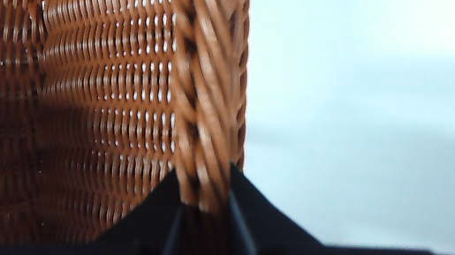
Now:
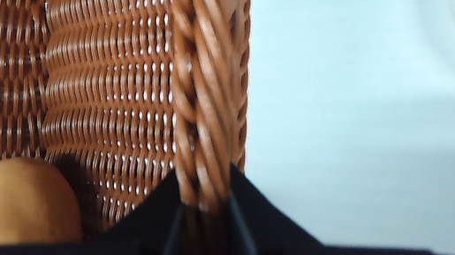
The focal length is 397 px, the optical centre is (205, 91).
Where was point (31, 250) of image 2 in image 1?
on the gripper
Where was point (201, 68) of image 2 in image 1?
moved
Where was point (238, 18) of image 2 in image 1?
moved
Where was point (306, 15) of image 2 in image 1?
out of view
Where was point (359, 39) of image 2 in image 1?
out of view
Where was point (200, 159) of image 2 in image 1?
moved
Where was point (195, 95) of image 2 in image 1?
moved
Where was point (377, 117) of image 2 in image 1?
out of view
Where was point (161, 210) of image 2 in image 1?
on the gripper
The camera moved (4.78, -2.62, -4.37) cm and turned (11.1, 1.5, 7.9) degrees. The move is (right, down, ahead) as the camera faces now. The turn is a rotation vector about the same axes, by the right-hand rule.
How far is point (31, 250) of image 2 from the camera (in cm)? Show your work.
Same point in image 1: it moves with the camera, so can't triangulate
Depth by eye: about 5.8 cm
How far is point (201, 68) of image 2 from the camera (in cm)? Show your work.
Same point in image 1: it moved, so can't triangulate
Depth by eye: about 10.3 cm
